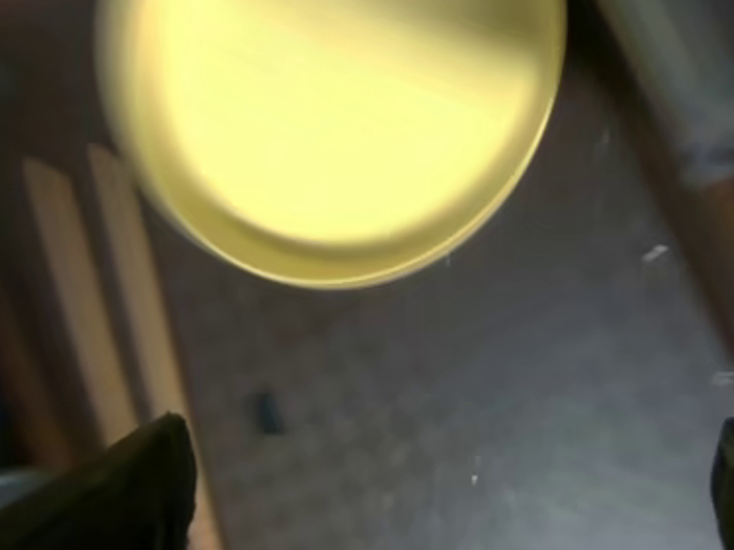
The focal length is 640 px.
- Image vertical correction to aim the gripper at the yellow plate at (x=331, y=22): up
- lateral correction for the yellow plate: left: 0.051 meters
- the yellow plate approach-axis distance ahead of gripper: 0.214 meters
